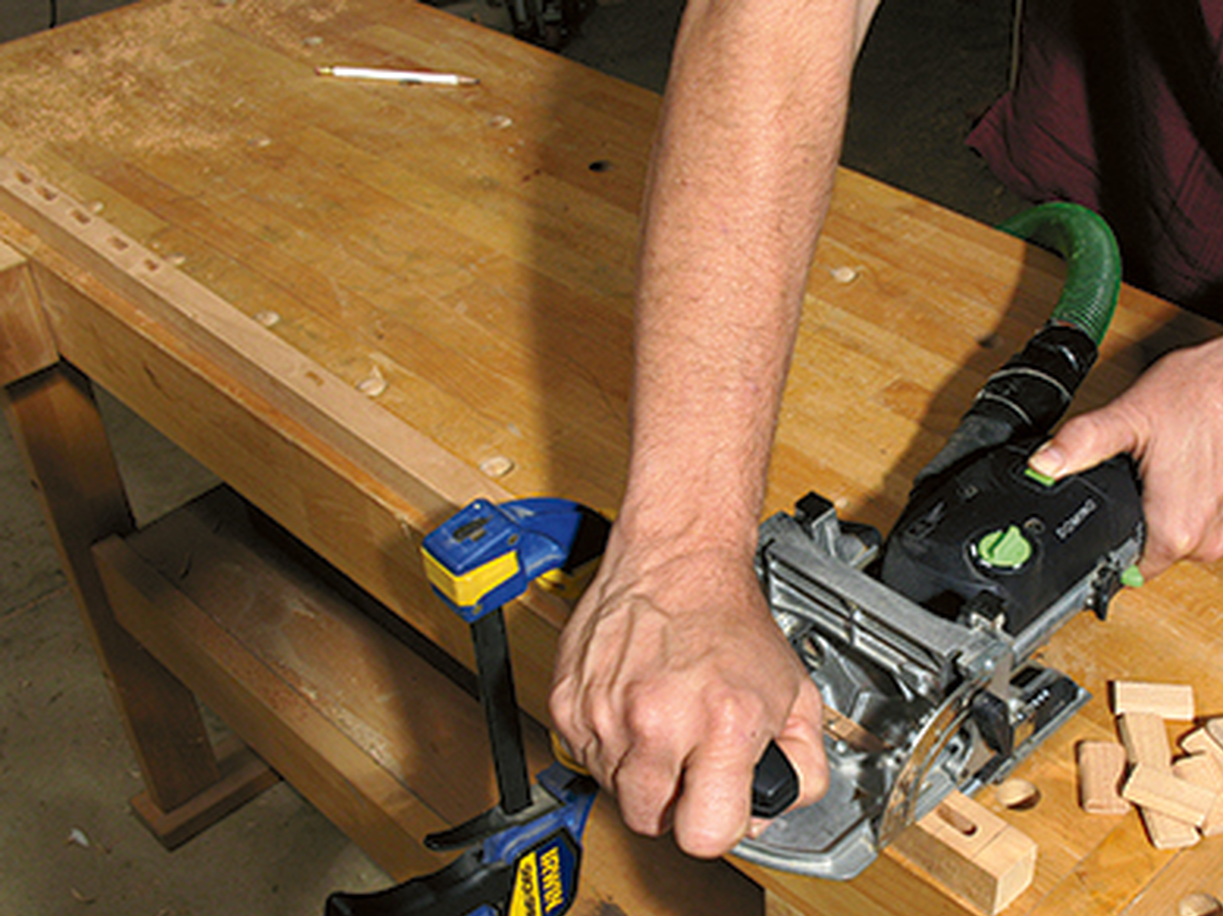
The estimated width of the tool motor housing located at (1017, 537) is eight centimetres.
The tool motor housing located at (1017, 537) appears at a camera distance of eighty-six centimetres.
